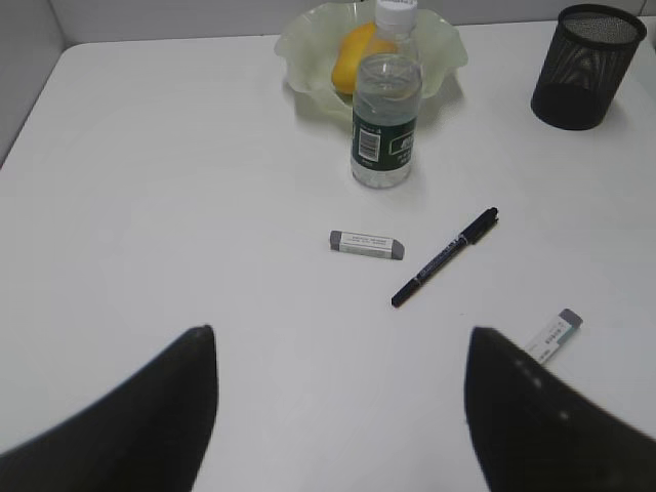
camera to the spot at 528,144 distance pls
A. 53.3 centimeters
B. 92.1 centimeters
A
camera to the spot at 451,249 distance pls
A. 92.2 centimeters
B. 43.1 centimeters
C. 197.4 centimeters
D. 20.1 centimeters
B
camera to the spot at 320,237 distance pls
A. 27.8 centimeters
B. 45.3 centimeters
B
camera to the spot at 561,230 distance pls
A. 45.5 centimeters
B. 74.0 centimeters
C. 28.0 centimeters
A
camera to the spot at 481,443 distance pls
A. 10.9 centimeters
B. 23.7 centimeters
A
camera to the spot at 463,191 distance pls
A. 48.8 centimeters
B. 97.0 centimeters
A
